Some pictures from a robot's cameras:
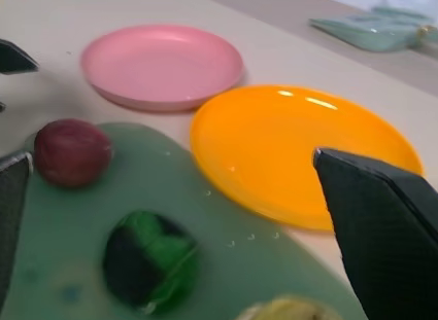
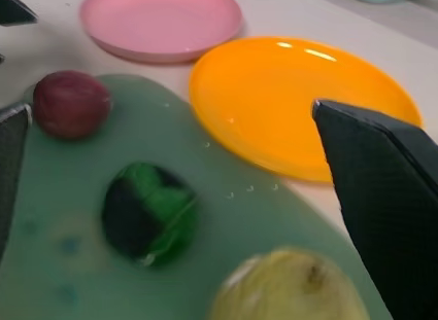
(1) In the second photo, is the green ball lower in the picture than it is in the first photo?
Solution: no
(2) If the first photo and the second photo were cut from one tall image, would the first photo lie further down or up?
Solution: up
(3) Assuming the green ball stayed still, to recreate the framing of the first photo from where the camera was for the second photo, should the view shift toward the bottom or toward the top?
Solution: toward the top
